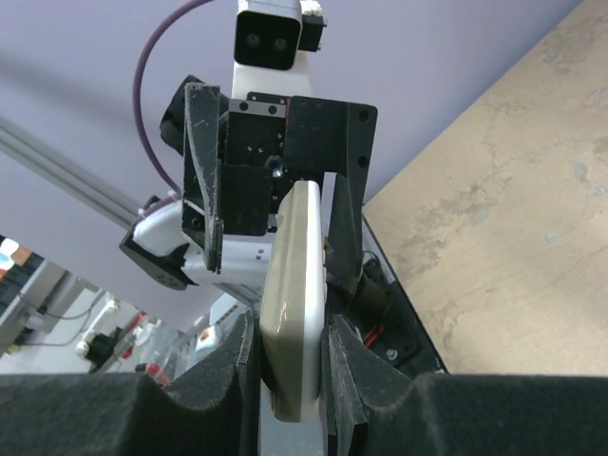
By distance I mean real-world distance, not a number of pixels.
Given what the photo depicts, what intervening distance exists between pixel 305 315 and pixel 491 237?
46.9 centimetres

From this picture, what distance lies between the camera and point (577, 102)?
1.808 feet

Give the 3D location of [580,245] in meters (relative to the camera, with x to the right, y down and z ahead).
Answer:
(0.291, 0.018, 0.432)

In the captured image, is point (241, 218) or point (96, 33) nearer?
point (241, 218)

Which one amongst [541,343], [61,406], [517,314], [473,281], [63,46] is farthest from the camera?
[63,46]

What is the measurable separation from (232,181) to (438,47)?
0.57 meters

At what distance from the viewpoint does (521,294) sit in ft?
1.48

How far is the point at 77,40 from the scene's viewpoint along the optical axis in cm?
62.0

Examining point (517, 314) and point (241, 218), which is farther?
point (517, 314)

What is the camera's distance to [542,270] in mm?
450

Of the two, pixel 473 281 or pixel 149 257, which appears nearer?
pixel 473 281

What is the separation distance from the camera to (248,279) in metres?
0.58

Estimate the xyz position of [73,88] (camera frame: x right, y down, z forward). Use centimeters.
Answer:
(-36.8, -22.2, 65.3)

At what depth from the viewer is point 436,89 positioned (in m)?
0.73

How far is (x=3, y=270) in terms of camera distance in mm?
2761

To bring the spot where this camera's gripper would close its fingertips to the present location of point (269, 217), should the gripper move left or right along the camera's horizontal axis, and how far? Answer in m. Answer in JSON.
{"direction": "left", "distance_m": 0.022}

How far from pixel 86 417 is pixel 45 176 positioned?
80.2 centimetres

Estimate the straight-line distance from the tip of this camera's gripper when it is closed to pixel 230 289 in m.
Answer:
0.75

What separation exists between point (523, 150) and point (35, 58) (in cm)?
73.4

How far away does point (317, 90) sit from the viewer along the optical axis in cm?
70.9

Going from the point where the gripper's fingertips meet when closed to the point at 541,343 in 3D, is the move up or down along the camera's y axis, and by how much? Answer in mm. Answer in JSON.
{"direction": "down", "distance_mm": 86}

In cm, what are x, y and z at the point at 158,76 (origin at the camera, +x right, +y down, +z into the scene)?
(-23.4, -24.3, 66.1)

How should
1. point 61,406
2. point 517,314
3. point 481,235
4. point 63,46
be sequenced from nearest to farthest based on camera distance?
point 61,406
point 517,314
point 481,235
point 63,46

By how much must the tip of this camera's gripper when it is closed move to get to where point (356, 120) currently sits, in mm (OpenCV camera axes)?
(38, -100, 129)

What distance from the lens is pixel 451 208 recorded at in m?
0.61

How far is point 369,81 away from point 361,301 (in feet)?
1.27

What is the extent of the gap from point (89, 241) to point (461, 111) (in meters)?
0.81
